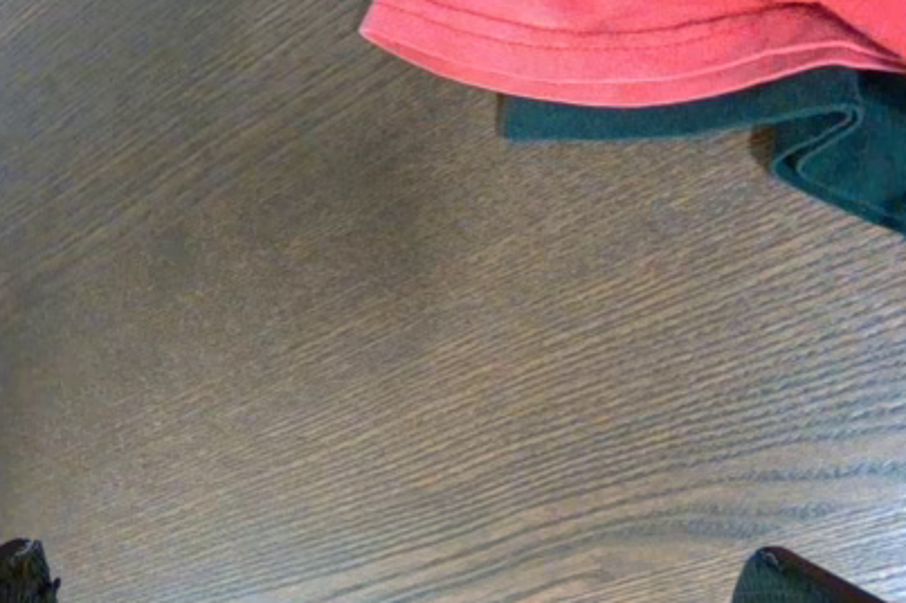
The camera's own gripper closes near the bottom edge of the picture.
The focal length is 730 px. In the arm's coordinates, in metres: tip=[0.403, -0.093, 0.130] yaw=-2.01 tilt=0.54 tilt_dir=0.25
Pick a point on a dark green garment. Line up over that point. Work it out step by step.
Dark green garment: at (873, 151)
Spot straight below the gripper: (557, 420)
Gap right in the image ≈ 0.081 m
Gap up in the image ≈ 0.076 m
Image right, in the arm's axes = (cos(yaw), sin(yaw)) = (cos(-2.01), sin(-2.01)) = (-0.425, -0.905)
Image up, in the arm's axes = (-sin(yaw), cos(yaw)) = (0.905, -0.425)
Move = gap right · image right + gap up · image up = 0.081 · (-0.425, -0.905) + 0.076 · (0.905, -0.425) = (0.034, -0.106) m
Target = tip + move = (0.403, -0.093) + (0.034, -0.106) = (0.437, -0.199) m
Distance to move = √(0.034² + (-0.106)²) = 0.111 m
Lined up already (within 0.02 m)? 0.111 ≥ 0.02, so no
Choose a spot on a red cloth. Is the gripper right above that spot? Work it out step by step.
Red cloth: at (621, 10)
Spot straight below the gripper: (557, 420)
Gap right in the image ≈ 0.019 m
Gap up in the image ≈ 0.120 m
Image right, in the arm's axes = (cos(yaw), sin(yaw)) = (cos(-2.01), sin(-2.01)) = (-0.425, -0.905)
Image up, in the arm's axes = (-sin(yaw), cos(yaw)) = (0.905, -0.425)
Move = gap right · image right + gap up · image up = 0.019 · (-0.425, -0.905) + 0.120 · (0.905, -0.425) = (0.101, -0.068) m
Target = tip + move = (0.403, -0.093) + (0.101, -0.068) = (0.504, -0.161) m
Distance to move = √(0.101² + (-0.068)²) = 0.122 m
Lined up (within 0.02 m)? 0.122 ≥ 0.02, so no
